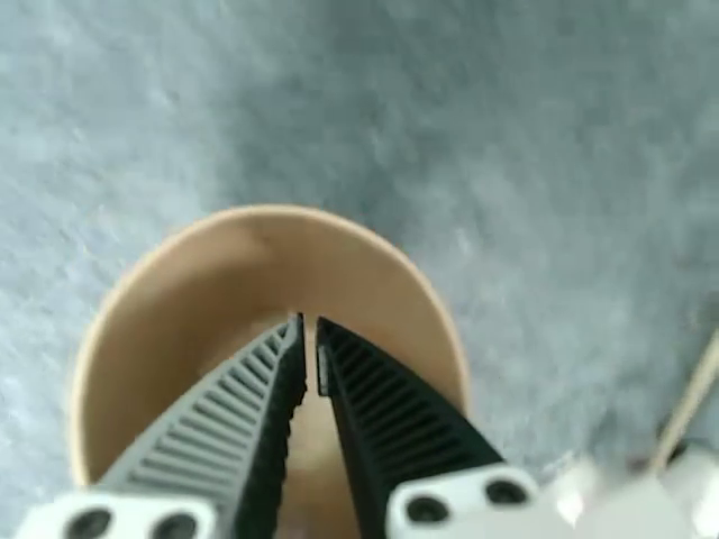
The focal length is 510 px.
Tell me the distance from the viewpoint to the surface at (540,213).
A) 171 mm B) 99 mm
A)
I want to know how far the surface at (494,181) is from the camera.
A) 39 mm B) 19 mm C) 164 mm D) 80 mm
C)
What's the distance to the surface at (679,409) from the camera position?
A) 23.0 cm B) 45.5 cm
A)
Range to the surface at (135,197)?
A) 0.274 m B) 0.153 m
B)
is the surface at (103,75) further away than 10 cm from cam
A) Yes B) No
A)
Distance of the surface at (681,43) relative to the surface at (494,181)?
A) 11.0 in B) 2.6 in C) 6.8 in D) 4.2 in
B)
